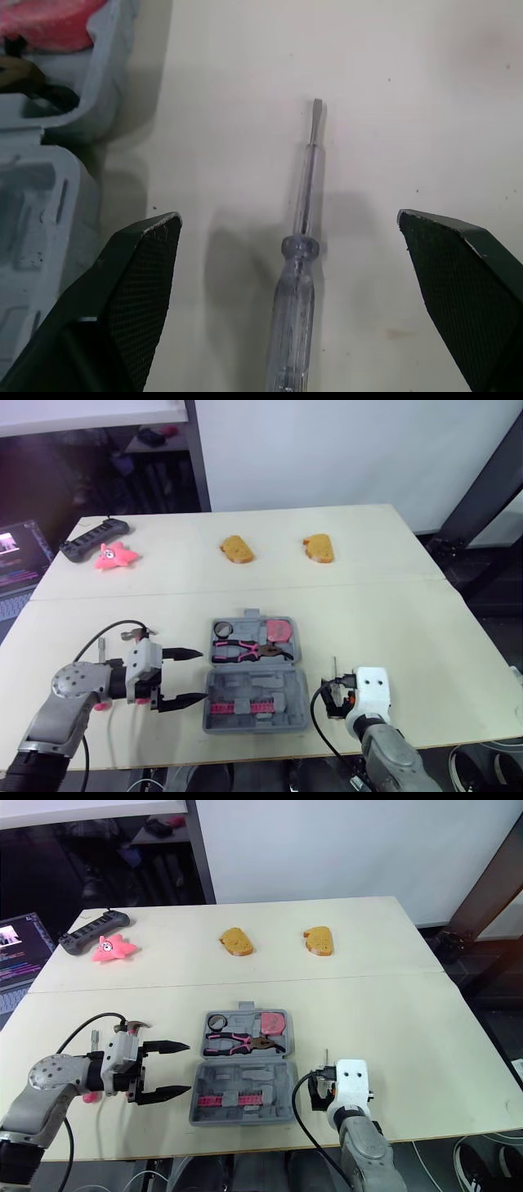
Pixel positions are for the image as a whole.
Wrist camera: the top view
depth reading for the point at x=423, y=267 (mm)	86
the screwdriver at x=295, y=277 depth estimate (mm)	106
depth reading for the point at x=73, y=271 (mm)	99
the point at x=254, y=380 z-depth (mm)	98
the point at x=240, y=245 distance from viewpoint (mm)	113
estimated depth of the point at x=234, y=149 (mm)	126
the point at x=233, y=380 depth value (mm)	98
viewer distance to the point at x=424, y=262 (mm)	85
